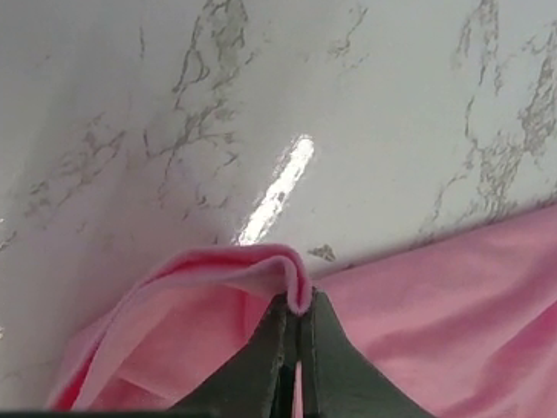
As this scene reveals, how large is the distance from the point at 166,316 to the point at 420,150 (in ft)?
0.39

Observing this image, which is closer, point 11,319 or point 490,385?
point 11,319

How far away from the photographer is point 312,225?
23.1cm

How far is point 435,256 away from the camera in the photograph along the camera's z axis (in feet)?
0.86

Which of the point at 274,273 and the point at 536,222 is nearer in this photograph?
the point at 274,273

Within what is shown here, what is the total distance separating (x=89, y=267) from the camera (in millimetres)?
192

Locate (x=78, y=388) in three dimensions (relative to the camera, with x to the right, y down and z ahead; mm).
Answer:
(-66, 59, 199)

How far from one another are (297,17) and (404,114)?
0.06 m

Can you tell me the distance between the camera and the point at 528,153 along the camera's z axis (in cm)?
27.5

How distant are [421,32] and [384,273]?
9.8 cm

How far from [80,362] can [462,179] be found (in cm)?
17.1

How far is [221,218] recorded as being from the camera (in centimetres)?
20.8

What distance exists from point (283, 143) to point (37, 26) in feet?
0.28

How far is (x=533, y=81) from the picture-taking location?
254mm

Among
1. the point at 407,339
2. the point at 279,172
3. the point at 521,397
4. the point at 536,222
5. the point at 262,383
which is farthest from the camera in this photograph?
the point at 521,397

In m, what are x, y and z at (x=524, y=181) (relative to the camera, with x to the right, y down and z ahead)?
(0.118, -0.013, 0.283)

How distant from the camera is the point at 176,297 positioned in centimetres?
19.4

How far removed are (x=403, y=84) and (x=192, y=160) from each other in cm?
8.4

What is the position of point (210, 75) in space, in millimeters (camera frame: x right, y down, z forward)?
(-20, -40, 183)

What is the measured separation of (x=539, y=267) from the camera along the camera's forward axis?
0.29 meters

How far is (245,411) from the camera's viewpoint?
78 mm

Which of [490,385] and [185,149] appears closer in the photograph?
[185,149]

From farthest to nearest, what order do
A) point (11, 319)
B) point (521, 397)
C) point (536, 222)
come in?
point (521, 397), point (536, 222), point (11, 319)
